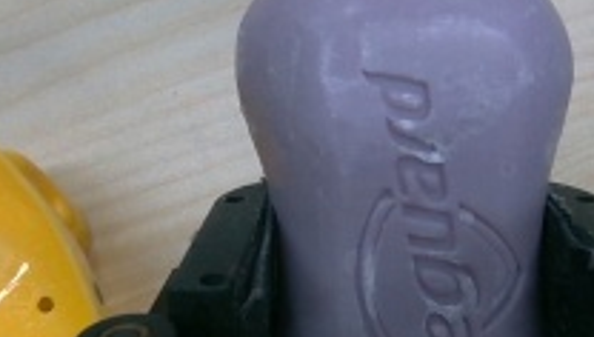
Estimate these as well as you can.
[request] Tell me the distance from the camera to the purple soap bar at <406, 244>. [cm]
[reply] 8 cm.
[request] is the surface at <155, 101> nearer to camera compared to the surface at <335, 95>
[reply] No.
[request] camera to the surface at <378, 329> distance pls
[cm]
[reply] 8 cm.
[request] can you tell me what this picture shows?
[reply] a purple soap bar with lettering pressed into it sits between black gripper fingers over a light wood-grain surface, with part of a shiny yellow object off to the left.
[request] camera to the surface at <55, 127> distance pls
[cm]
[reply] 20 cm.
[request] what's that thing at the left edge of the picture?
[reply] a shiny yellow object with a small hole
